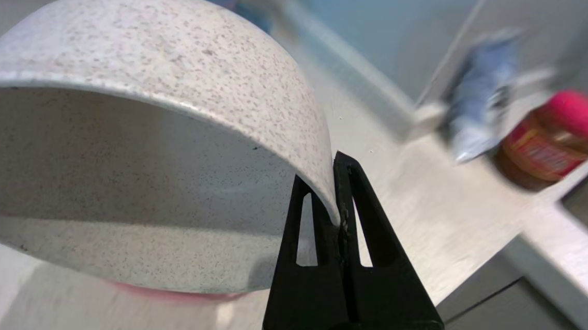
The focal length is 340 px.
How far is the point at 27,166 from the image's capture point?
0.139 m

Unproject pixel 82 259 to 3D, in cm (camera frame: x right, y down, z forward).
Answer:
(-10.2, 4.6, 16.0)

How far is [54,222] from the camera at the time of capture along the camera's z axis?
0.500ft

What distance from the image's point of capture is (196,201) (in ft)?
0.625

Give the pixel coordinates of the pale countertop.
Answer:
(433, 220)

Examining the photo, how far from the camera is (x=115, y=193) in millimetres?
173

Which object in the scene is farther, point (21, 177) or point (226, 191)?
point (226, 191)

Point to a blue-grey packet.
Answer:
[480, 111]

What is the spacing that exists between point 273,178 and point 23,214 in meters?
0.111

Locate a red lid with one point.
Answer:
(579, 114)

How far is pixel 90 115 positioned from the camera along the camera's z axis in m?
0.154

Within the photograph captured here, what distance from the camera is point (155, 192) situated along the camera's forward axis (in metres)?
0.184

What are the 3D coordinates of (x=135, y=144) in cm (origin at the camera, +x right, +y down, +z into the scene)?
(-8.2, -1.1, 17.4)

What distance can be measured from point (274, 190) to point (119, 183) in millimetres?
81

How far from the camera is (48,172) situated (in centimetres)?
14.7

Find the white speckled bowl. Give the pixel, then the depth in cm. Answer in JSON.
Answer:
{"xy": [138, 142], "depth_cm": 17.5}

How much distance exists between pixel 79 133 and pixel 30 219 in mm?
42

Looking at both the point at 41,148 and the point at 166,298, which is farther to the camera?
the point at 166,298

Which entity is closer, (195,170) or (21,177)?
(21,177)

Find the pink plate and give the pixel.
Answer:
[175,296]

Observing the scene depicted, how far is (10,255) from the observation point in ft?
0.786
